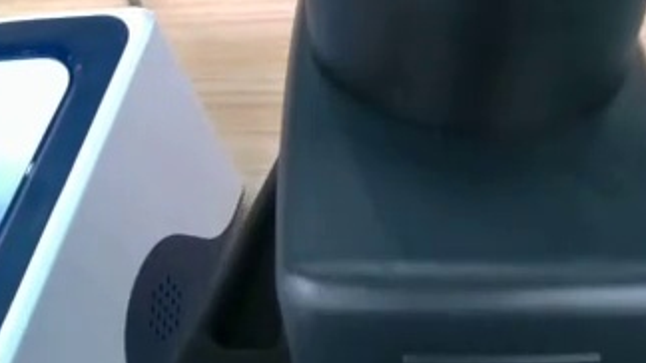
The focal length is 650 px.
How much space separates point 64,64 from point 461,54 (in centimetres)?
11.2

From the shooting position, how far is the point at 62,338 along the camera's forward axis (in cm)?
11.7

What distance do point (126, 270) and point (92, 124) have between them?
30mm

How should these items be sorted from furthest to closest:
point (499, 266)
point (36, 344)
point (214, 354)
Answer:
point (36, 344)
point (214, 354)
point (499, 266)

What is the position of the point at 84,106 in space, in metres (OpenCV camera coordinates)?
(-0.047, -0.015, 0.135)

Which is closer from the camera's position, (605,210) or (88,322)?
(605,210)

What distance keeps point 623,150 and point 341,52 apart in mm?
29

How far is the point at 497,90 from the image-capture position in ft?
0.194

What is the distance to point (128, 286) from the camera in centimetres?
13.5

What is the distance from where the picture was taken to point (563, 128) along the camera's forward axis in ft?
0.206

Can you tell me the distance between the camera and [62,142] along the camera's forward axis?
129mm

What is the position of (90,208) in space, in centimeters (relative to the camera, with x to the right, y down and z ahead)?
(-4.3, 0.5, 12.5)

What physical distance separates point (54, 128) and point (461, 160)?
9.7 cm

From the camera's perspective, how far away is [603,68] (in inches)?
2.40

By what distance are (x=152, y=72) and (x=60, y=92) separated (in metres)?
0.019

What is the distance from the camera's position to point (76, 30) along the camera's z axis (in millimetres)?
150

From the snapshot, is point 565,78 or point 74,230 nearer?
point 565,78

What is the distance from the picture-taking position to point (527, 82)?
0.059 m

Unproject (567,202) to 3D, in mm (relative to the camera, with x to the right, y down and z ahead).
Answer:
(22, 2, 57)

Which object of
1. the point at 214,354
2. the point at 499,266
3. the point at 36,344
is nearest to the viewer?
the point at 499,266

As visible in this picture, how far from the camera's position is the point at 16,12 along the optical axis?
0.313 metres

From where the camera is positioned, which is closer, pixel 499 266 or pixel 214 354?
pixel 499 266
